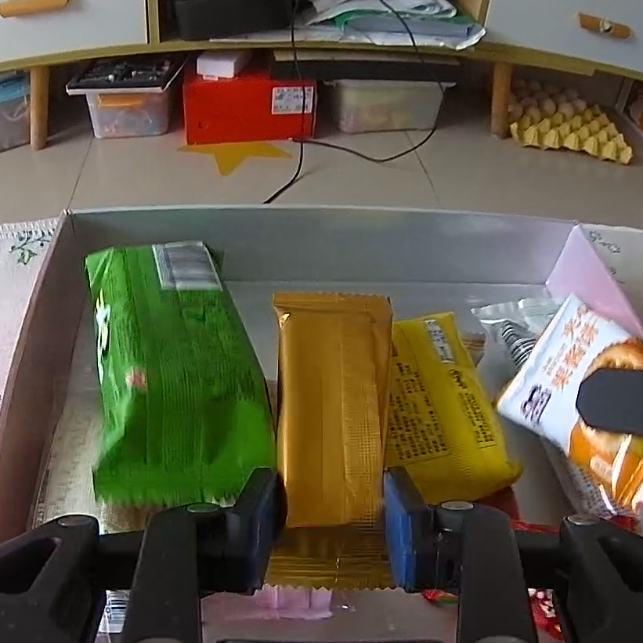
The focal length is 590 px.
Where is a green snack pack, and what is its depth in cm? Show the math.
Location: (171, 379)
Edge pixels: (99, 392), (260, 368)
Size in pixels = √((260 - 99)² + (392 - 368)²) = 163 px
True size ≈ 4.8 cm
Distance from the camera = focal length × true size / size in pixels = 590 × 4.8 / 163 = 17.4 cm
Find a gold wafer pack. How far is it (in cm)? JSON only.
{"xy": [330, 409], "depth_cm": 14.4}
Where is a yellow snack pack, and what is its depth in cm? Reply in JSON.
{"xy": [442, 402], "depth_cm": 19.7}
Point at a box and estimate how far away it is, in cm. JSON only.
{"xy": [318, 237], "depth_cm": 26.8}
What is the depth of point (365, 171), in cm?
95.1
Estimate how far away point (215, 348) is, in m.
0.170
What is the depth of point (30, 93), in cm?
85.9
